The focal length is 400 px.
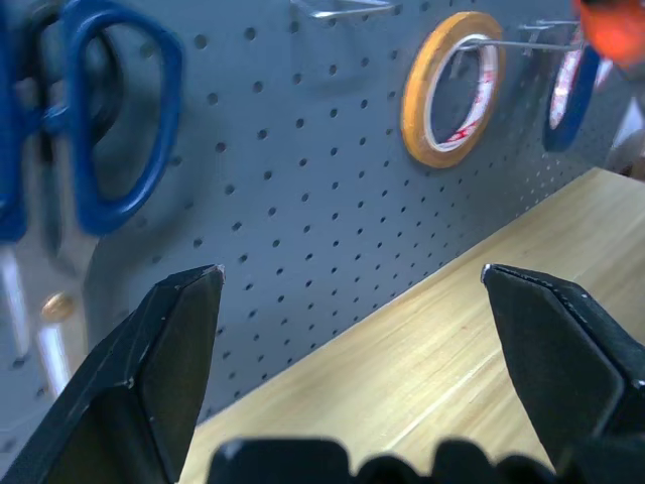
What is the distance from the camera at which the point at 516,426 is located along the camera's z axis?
29.2 cm

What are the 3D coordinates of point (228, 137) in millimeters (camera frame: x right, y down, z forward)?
(-50, -56, 209)

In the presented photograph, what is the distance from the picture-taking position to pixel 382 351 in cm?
34.2

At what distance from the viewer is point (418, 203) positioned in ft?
1.152

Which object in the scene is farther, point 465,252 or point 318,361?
point 465,252

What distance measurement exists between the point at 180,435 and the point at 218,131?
162mm

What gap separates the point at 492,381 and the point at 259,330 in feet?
0.627

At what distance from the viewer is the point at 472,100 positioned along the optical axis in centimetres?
32.4

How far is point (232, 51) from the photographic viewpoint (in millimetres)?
190

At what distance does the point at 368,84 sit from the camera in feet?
0.826

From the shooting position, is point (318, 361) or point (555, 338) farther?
point (318, 361)

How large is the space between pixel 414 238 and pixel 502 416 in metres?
0.163

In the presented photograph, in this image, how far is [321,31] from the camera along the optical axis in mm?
215

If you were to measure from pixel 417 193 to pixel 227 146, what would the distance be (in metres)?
0.186

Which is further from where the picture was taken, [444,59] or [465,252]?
[465,252]

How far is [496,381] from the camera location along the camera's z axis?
319 mm

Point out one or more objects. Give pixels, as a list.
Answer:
- yellow tape ring [449, 91]

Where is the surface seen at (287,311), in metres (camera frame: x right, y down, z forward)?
(-0.027, 0.051, 0.305)
